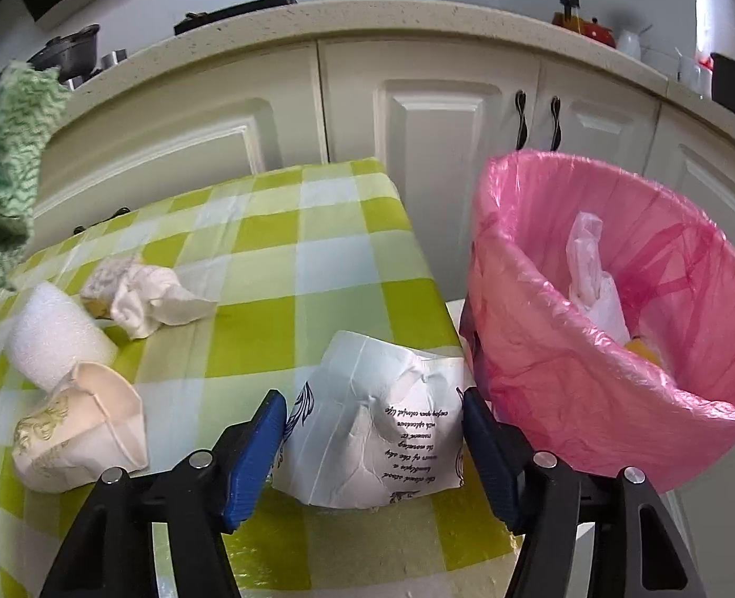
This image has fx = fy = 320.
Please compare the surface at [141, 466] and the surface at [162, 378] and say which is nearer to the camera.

the surface at [141, 466]

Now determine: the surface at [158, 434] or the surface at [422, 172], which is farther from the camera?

the surface at [422, 172]

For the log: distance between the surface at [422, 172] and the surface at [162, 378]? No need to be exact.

40 cm

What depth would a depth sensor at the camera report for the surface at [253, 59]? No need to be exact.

28 cm

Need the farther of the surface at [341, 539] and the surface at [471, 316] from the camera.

the surface at [471, 316]

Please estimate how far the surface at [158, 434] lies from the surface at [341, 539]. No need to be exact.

11 cm

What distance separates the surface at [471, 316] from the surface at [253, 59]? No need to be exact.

36 cm

